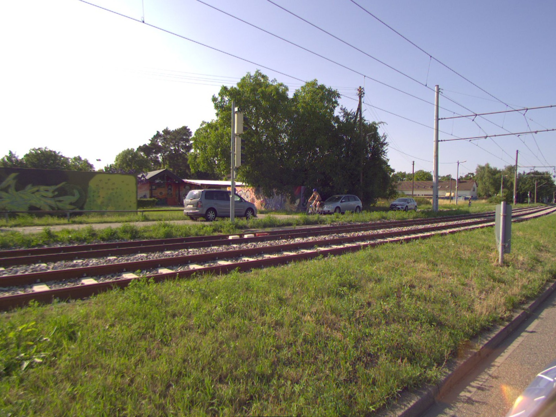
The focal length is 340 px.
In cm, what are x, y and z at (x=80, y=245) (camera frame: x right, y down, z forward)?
(-489, 88, 847)

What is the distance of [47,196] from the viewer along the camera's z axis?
21.6m

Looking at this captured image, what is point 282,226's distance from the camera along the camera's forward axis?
48.1 ft

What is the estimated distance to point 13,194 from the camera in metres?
20.5

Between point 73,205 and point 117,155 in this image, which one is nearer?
point 73,205

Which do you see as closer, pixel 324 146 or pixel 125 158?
pixel 324 146

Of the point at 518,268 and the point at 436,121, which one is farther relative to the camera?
the point at 436,121

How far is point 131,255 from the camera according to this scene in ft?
25.5

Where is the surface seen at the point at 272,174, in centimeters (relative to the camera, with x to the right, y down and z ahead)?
(-57, -327, 3442)

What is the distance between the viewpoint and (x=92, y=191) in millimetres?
23285

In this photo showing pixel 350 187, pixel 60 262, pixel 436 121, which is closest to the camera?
pixel 60 262

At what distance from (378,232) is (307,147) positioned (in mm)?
18548

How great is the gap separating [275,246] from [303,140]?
22.9 meters

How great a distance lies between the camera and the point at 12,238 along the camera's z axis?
847 centimetres

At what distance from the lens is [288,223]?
1525 cm

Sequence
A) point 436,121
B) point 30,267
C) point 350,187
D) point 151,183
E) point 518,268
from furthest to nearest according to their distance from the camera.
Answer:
1. point 151,183
2. point 350,187
3. point 436,121
4. point 518,268
5. point 30,267

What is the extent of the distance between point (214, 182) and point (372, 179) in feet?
71.4

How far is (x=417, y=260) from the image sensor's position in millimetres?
6290

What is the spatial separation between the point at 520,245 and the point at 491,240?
69 centimetres

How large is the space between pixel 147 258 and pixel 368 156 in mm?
30831

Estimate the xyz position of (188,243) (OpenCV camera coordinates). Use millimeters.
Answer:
(-2314, 875, 8849)

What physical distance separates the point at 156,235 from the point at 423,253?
763 centimetres

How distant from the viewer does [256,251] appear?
8235mm
